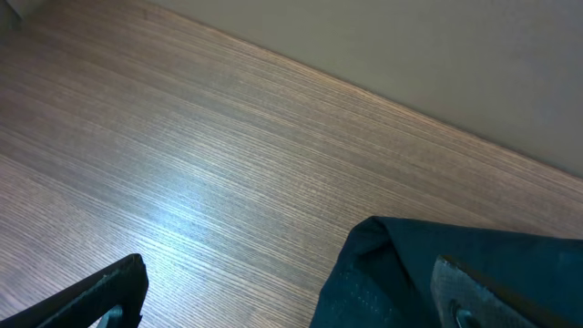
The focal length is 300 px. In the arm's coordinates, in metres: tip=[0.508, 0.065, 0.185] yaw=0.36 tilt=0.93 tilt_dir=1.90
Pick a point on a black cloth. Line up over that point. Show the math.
Black cloth: pixel (375, 294)
Going straight down, the gripper lands at: (280, 299)
Error right in the image ~ 0.072 m
Error up in the image ~ 0.001 m
Image right, in the arm's axes = (cos(yaw), sin(yaw)) = (cos(0.36), sin(0.36)) = (0.936, 0.352)
Image up, in the arm's axes = (-sin(yaw), cos(yaw)) = (-0.352, 0.936)
Move = error right * image right + error up * image up = 0.072 * (0.936, 0.352) + 0.001 * (-0.352, 0.936) = (0.067, 0.026) m
New position = tip + move = (0.508, 0.065) + (0.067, 0.026) = (0.575, 0.091) m
Length of the move = sqrt(0.067**2 + 0.026**2) = 0.072 m
Lined up already (within 0.02 m)? 0.072 >= 0.02, so no
